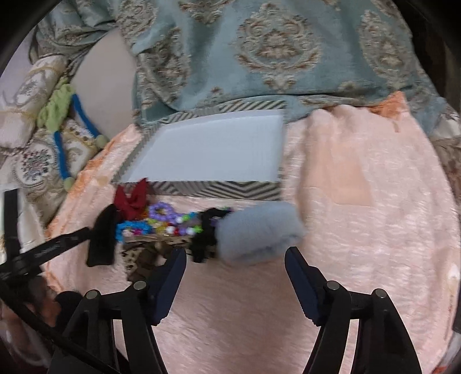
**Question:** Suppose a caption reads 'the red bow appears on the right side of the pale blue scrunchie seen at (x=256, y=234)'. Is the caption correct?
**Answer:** no

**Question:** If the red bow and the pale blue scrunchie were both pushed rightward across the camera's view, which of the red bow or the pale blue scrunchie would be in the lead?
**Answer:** the pale blue scrunchie

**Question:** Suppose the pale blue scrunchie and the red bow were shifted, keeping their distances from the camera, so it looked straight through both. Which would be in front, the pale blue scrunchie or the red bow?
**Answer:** the pale blue scrunchie

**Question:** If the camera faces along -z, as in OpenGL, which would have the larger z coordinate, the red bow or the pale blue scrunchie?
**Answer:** the pale blue scrunchie

